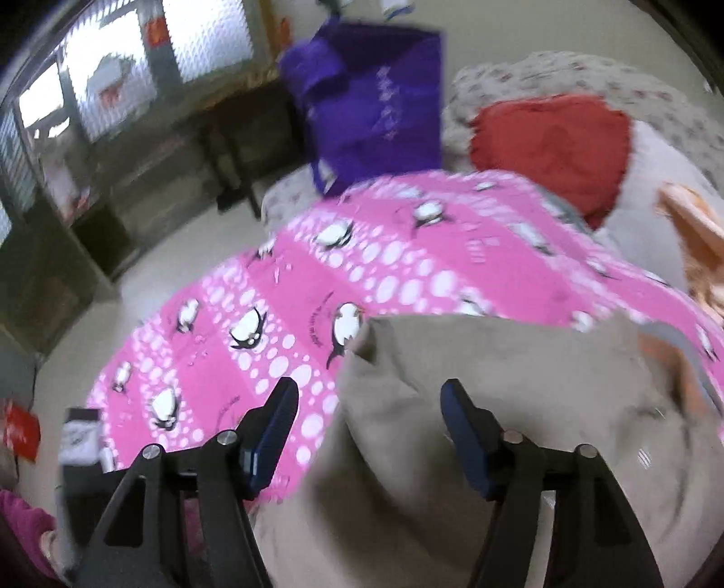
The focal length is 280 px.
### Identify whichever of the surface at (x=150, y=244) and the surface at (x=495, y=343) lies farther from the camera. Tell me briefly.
The surface at (x=150, y=244) is the more distant one.

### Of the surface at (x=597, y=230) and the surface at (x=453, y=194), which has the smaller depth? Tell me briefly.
The surface at (x=453, y=194) is the nearer one.

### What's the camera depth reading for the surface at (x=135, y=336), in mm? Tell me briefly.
Its depth is about 295 millimetres.

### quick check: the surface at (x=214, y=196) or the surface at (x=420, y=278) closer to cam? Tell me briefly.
That would be the surface at (x=420, y=278).

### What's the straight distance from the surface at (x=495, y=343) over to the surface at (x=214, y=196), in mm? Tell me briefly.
That's roughly 2313 millimetres.

